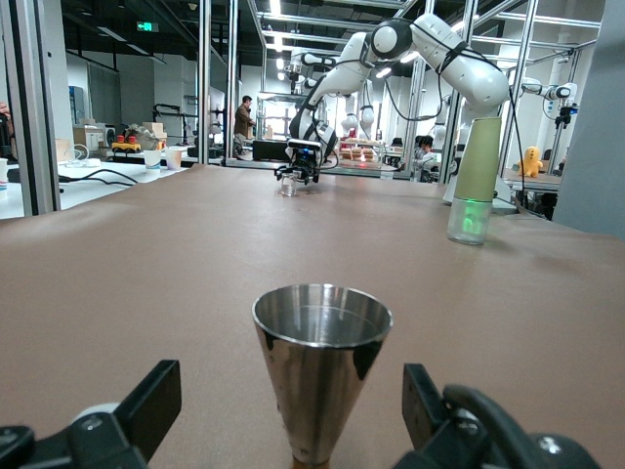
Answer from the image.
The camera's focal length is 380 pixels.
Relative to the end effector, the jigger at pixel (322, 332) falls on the right.
